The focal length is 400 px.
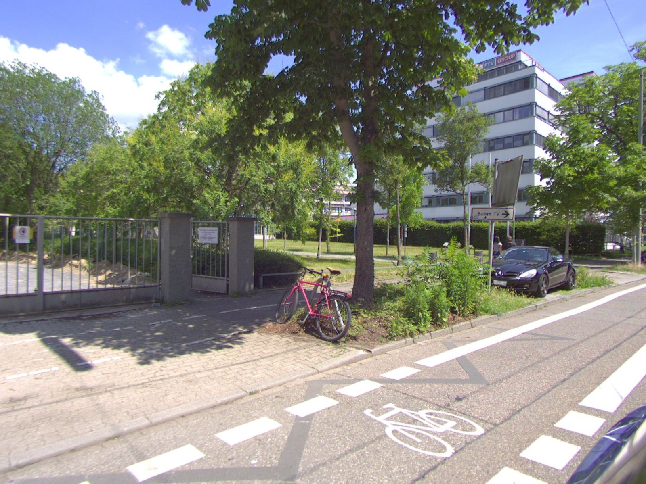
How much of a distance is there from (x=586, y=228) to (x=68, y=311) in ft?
137

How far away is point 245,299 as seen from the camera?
922 cm

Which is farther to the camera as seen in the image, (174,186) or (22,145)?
(22,145)

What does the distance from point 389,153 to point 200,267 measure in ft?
21.0

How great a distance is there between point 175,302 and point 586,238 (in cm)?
3985

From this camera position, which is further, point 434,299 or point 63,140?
point 63,140

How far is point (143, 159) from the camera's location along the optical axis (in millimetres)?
15677

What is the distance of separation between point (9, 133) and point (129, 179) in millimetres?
18840

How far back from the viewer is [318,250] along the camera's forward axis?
24530 mm

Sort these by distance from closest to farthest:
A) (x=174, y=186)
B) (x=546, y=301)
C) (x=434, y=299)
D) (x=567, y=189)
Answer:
(x=434, y=299), (x=546, y=301), (x=174, y=186), (x=567, y=189)

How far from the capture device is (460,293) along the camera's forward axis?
25.7 feet

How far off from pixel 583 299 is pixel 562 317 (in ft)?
11.4

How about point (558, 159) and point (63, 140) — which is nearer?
point (558, 159)

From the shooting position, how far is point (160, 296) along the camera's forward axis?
875 centimetres

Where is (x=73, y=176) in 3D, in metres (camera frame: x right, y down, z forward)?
(-15.65, -3.98, 24.02)

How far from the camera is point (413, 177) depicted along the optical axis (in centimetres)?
4311

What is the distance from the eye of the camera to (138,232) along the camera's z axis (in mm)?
8334

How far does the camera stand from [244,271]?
9823mm

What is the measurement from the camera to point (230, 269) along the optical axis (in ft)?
32.4

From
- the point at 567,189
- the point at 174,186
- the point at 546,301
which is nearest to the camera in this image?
the point at 546,301

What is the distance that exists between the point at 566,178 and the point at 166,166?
1344cm

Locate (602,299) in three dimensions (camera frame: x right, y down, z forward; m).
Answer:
(7.24, 1.45, 11.02)

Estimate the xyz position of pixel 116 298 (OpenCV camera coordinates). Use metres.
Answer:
(-4.31, 1.13, 8.07)
